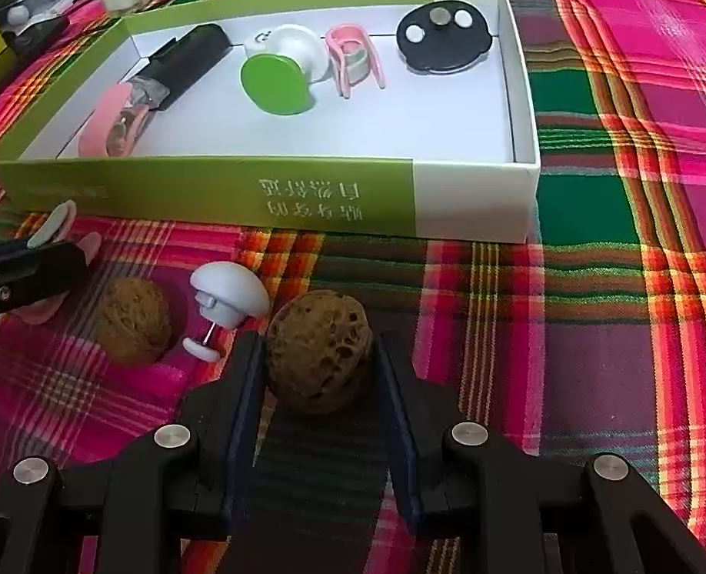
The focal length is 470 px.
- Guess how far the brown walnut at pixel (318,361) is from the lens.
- 11.0 cm
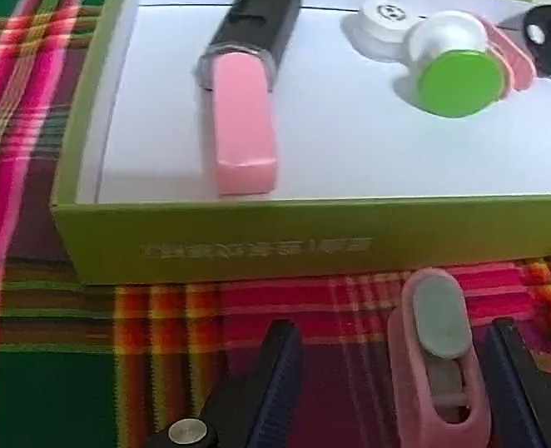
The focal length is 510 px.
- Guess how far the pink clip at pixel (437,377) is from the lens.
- 11.3 cm
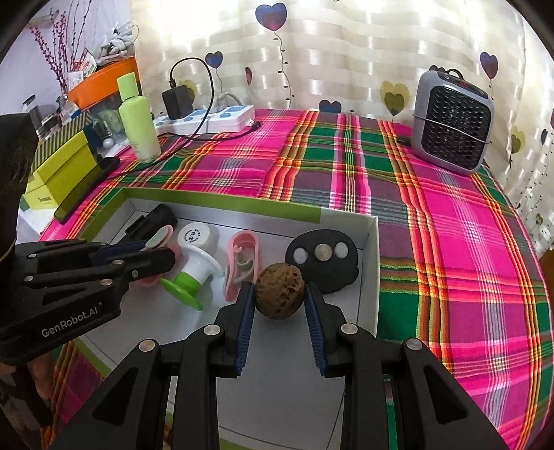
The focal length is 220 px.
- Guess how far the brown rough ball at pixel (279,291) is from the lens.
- 10.8 cm
